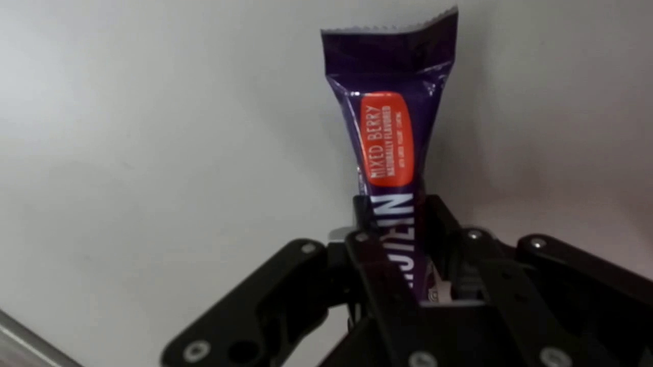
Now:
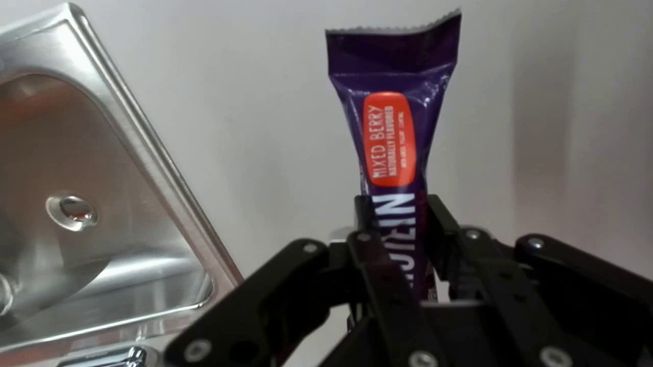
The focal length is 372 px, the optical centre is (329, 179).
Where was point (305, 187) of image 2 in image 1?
hidden
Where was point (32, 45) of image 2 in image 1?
out of view
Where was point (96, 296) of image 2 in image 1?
out of view
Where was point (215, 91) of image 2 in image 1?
[44, 226]
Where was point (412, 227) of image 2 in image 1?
moved
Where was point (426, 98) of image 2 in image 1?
moved
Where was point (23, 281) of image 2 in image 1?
out of view
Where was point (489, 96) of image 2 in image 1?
[480, 53]
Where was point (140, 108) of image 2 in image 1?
out of view
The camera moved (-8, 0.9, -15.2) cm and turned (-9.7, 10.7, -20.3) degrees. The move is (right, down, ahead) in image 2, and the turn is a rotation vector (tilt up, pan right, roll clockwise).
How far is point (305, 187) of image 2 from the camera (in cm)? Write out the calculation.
Same point in image 1: hidden, so can't triangulate
Estimated depth ~ 36.4 cm
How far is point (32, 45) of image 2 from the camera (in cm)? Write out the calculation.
Same point in image 1: out of view, so can't triangulate
Estimated depth ~ 29.0 cm
